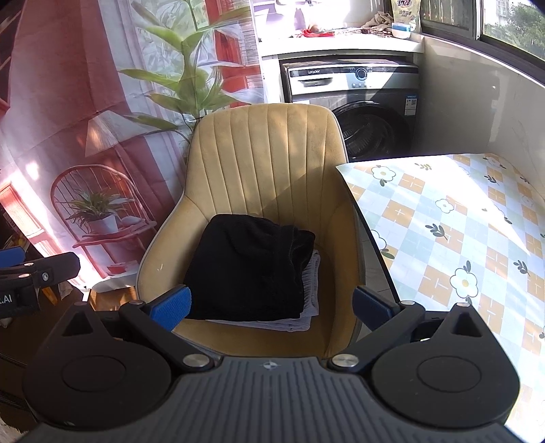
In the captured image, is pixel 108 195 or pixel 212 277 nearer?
pixel 212 277

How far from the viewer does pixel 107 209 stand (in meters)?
0.798

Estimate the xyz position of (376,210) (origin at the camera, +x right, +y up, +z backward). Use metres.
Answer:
(0.193, 0.024, -0.425)

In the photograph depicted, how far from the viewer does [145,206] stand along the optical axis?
0.834 metres

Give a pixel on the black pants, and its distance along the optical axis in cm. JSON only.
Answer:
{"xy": [250, 268], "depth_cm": 60.5}

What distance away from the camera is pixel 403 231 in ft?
1.248

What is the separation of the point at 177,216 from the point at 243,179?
0.722 feet

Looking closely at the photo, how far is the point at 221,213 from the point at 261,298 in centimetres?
29.4

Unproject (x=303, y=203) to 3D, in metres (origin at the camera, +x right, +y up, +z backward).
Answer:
(0.093, 0.054, -0.690)

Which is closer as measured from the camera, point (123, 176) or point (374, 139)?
point (123, 176)

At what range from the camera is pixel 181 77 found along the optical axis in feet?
1.886

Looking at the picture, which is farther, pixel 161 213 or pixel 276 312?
pixel 161 213

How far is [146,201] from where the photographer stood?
82.4 centimetres

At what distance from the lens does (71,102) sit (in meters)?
0.503

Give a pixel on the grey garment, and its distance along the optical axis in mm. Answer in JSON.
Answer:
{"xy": [312, 290], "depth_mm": 580}

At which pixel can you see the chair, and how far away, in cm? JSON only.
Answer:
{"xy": [268, 153], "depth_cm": 65.6}

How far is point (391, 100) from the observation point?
34.67 inches

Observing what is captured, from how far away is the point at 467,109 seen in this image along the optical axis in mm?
637

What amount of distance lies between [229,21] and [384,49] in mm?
665

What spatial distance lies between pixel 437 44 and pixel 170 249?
3.976 feet
